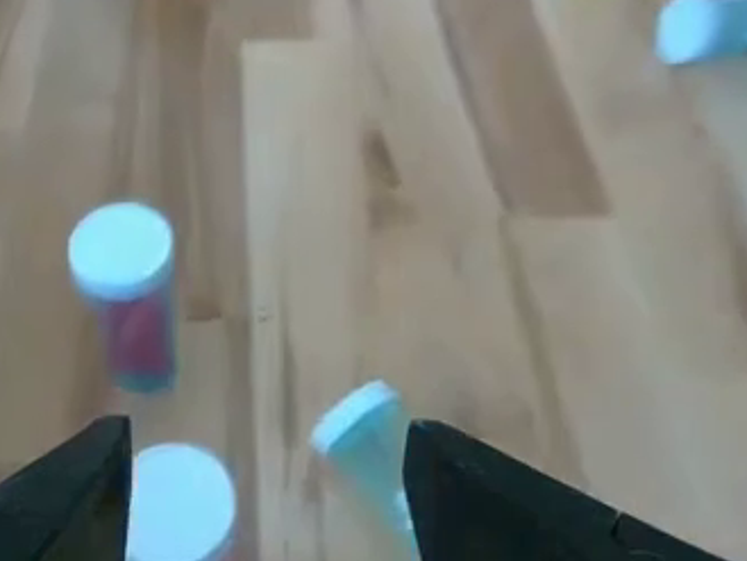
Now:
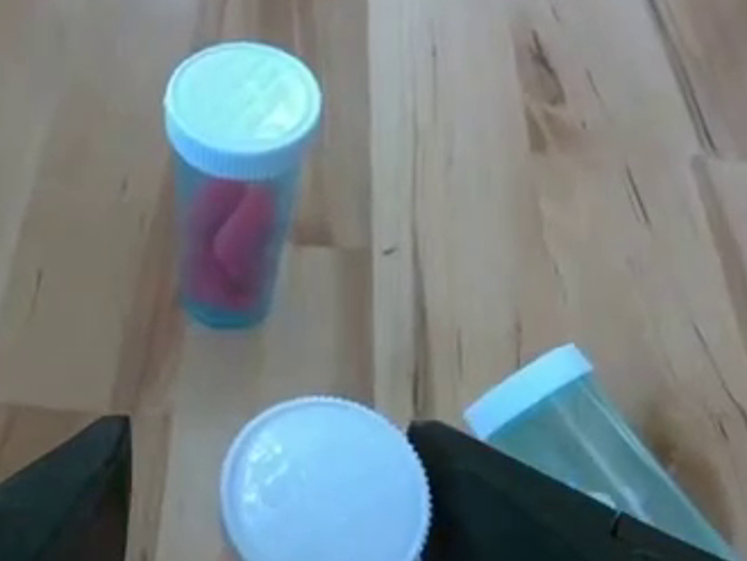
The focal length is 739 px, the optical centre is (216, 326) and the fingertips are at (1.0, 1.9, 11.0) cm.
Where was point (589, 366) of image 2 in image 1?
[393, 394]
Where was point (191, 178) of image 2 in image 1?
[95, 302]
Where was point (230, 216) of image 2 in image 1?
[126, 322]
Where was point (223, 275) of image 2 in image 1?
[131, 360]
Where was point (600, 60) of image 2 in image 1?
[427, 148]
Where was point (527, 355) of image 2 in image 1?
[349, 390]
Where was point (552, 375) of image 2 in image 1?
[364, 404]
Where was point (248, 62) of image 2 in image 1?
[124, 220]
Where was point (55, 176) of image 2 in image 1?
[13, 280]
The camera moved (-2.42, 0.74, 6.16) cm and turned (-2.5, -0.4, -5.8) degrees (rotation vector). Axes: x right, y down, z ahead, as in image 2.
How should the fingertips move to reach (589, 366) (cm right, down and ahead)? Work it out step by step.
Match in image 1: (393, 394)
Lens distortion: small
Without the rotation = (393, 394) rotated by (2.5, 0.4, 5.8) degrees = (392, 379)
Shift in x = 392 − 589 = -197 px
Pixels from centre = 392 − 216 = 176 px
Depth = (focal length × move right − pixels from centre × move ahead) ÷ shift = (739 × (-2.42) − 176 × 6.16) ÷ (-197) = (-1788.38 − 1084.16) ÷ (-197) = -2872.54 ÷ (-197) = 14.6 cm
Right of the camera = (x − centre x) × depth ÷ focal length = (589 − 216) × 14.6 ÷ 739 = 7.4 cm
Down from the camera = (y − centre y) × depth ÷ focal length = (366 − 326) × 14.6 ÷ 739 = 0.8 cm
From the fingertips = (right, down, depth) − fingertips = (7.4, 0.8, 14.6) − (1.0, 1.9, 11.0) = (6.4, -1.1, 3.6) cm
Between the fingers? no
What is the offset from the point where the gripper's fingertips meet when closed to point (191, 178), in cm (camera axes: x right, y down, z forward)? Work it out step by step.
Match in image 1: (95, 302)
Lens distortion: small
Without the rotation = (95, 302) rotated by (2.5, 0.4, 5.8) degrees = (105, 258)
Shift in x = 105 − 191 = -86 px
Pixels from centre = 105 − 216 = -111 px
Depth = (focal length × move right − pixels from centre × move ahead) ÷ shift = (739 × (-2.42) − (-111) × 6.16) ÷ (-86) = (-1788.38 − (-683.76)) ÷ (-86) = -1104.62 ÷ (-86) = 12.8 cm
Right of the camera = (x − centre x) × depth ÷ focal length = (191 − 216) × 12.8 ÷ 739 = -0.4 cm
Down from the camera = (y − centre y) × depth ÷ focal length = (178 − 326) × 12.8 ÷ 739 = -2.6 cm
From the fingertips = (right, down, depth) − fingertips = (-0.4, -2.6, 12.8) − (1.0, 1.9, 11.0) = (-1.4, -4.5, 1.8) cm
Between the fingers? no
